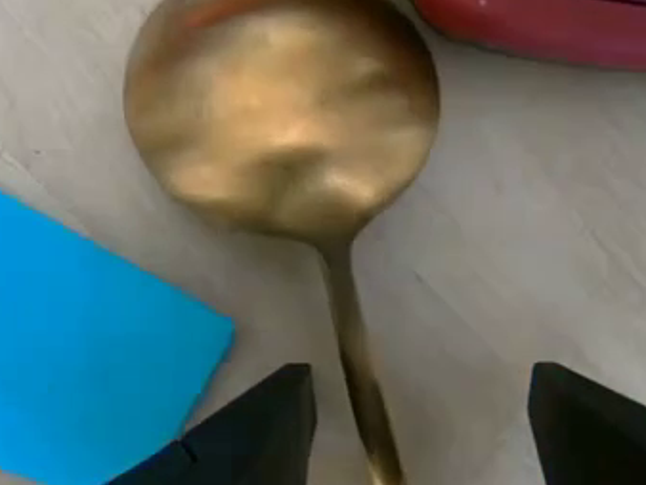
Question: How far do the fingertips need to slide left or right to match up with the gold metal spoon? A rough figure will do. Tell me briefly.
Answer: About 2 centimeters to the left.

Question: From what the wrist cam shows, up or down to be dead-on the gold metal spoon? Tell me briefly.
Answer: Needs to go up.

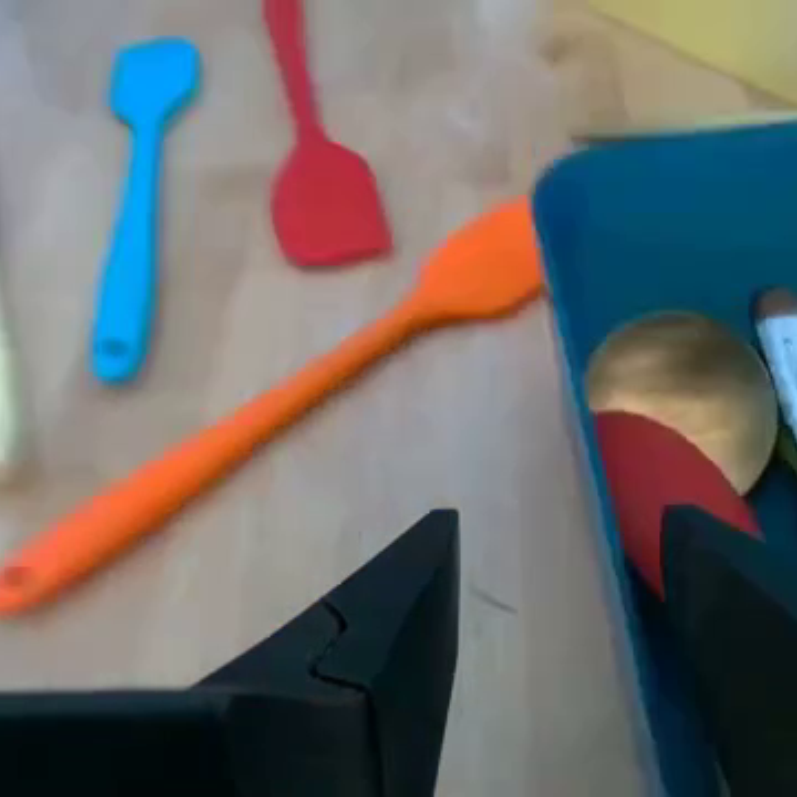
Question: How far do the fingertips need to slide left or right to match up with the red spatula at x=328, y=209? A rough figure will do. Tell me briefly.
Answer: About 7 centimeters to the left.

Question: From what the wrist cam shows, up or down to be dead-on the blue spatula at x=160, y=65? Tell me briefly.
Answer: Needs to go up.

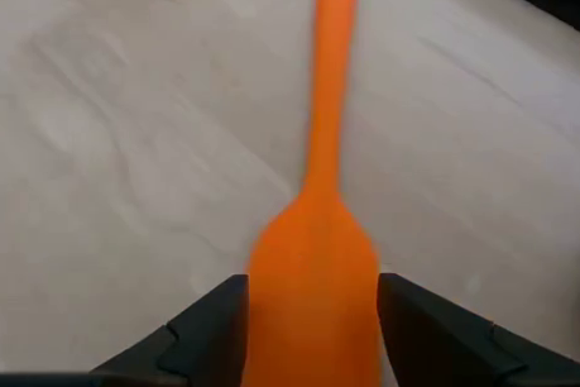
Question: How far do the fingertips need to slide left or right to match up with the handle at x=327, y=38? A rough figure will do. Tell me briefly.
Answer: About 1 centimeter to the right.

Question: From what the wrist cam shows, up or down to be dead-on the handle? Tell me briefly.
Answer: Needs to go up.

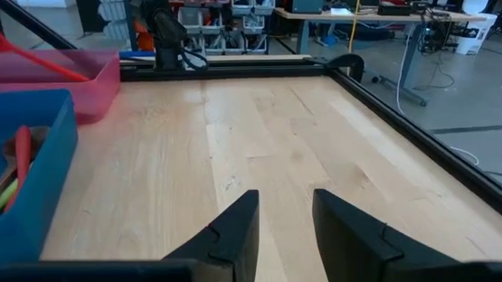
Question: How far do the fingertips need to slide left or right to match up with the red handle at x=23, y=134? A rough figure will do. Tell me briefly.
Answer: About 30 centimeters to the left.

